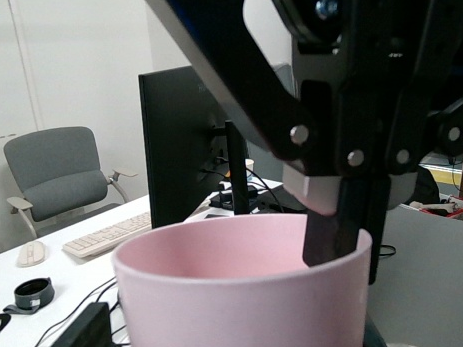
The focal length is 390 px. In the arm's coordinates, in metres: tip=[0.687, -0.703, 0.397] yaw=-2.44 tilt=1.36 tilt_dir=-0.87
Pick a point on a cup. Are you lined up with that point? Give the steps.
Cup: at (247, 324)
Where the gripper would land if lowered vertically: (226, 324)
Gap right in the picture ≈ 0.012 m
Gap up in the picture ≈ -0.062 m
Picture right, in the arm's axes = (cos(yaw), sin(yaw)) = (cos(-2.44), sin(-2.44)) = (-0.764, -0.645)
Picture up, in the arm's axes = (-sin(yaw), cos(yaw)) = (0.645, -0.764)
Move = gap right × picture right + gap up × picture up = 0.012 × (-0.764, -0.645) + (-0.062) × (0.645, -0.764) = (-0.049, 0.040) m
Goal = tip + move = (0.687, -0.703) + (-0.049, 0.040) = (0.638, -0.663) m
Distance to move = √((-0.049)² + 0.040²) = 0.063 m
Lined up (within 0.02 m)? 0.063 ≥ 0.02, so no
